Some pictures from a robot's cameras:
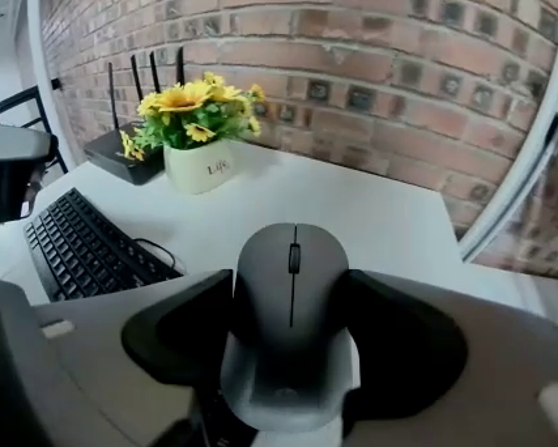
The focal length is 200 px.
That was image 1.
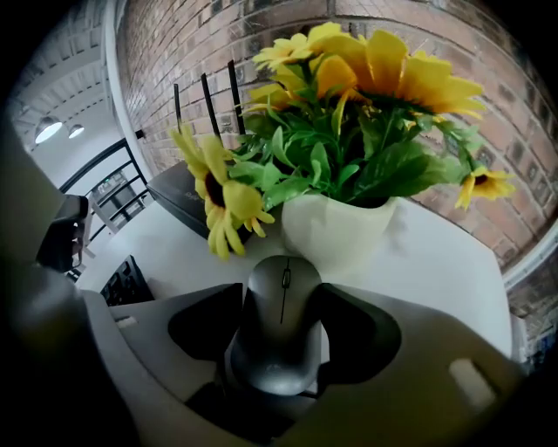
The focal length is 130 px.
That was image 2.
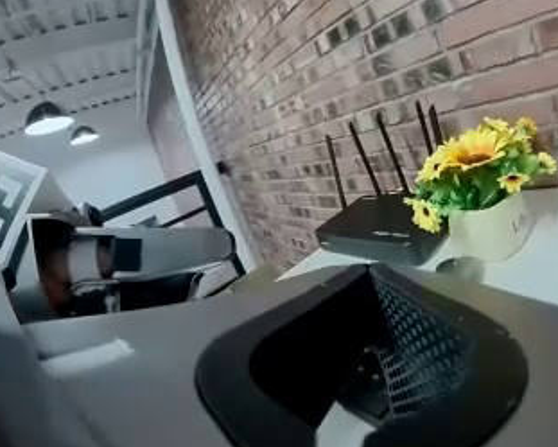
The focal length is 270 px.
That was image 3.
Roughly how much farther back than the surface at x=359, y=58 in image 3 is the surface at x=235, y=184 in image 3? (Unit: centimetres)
127.1 cm.

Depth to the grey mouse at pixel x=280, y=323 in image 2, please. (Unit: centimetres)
7.2 cm.

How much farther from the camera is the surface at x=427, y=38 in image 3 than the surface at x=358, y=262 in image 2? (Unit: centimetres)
25.6 cm.

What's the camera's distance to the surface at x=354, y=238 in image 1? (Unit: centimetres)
27.4 cm.

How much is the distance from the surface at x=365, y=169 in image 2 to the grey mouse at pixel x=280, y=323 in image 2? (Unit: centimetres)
11.4 cm.

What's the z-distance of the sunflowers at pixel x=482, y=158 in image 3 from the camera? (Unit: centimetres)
26.8 cm.

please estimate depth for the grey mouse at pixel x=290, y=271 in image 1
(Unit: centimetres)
9.5 cm.

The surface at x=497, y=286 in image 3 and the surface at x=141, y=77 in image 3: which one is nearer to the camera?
The surface at x=497, y=286 in image 3.

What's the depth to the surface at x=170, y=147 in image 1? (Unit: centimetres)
27.4 cm.

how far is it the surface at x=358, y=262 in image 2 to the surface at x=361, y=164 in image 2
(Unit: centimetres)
9.6 cm.

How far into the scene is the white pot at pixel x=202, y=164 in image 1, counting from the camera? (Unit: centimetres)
29.1 cm.

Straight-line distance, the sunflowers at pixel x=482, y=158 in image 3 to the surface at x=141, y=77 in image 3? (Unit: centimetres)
444.4 cm.

